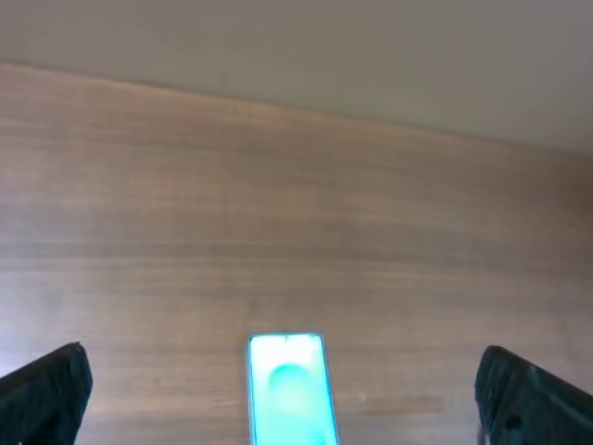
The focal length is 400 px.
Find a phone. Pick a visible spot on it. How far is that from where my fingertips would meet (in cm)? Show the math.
Where the fingertips would meet: pixel (285, 365), depth ≈ 9.5 cm
Phone: pixel (290, 397), depth ≈ 33.9 cm
Forward = object depth - fingertip depth = 33.9 - 9.5 = 24.4 cm
Right of the fingertips ≈ 0.2 cm
Down from the fingertips ≈ 11.3 cm
Distance = √(forward² + right² + down²) = √(24.4² + 0.2² + 11.3²) = 26.9 cm
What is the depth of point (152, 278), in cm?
37.0
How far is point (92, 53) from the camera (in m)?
0.462
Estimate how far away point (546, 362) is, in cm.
43.1
